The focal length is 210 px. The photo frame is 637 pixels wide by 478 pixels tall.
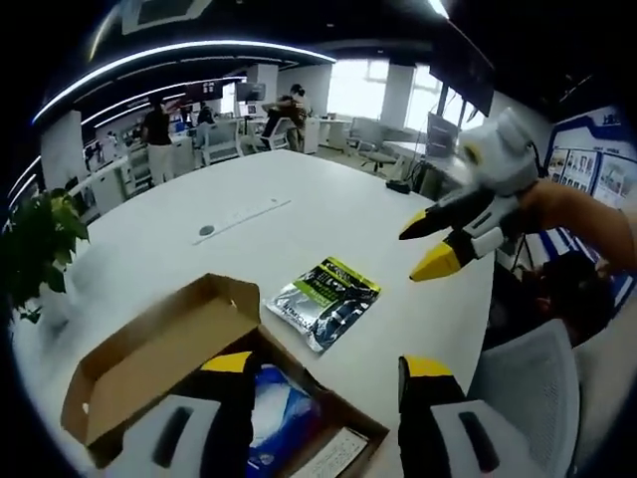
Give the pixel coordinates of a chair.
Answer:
(528, 383)

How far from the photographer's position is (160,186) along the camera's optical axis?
0.648 m

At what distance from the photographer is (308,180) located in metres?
0.707

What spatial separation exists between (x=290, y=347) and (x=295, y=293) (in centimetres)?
9.3

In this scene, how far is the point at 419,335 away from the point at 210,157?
267.9cm

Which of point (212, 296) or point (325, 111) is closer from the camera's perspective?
point (212, 296)

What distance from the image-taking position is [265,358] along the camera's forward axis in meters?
0.197

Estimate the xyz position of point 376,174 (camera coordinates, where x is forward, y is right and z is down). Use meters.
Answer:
(2.832, 0.705, -1.242)

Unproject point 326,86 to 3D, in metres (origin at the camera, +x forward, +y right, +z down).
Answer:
(3.760, -0.036, -4.172)

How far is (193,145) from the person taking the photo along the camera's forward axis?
6.677 ft

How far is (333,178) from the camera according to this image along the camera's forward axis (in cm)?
74.6

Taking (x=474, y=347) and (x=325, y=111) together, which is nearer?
(x=474, y=347)

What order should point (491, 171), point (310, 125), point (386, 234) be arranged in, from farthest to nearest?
point (310, 125), point (386, 234), point (491, 171)

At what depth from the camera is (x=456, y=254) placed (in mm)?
156

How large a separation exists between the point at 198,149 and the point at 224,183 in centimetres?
214.8

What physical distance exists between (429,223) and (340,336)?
0.189 meters

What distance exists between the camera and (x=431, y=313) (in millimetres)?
323

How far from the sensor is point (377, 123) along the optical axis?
3.637 m
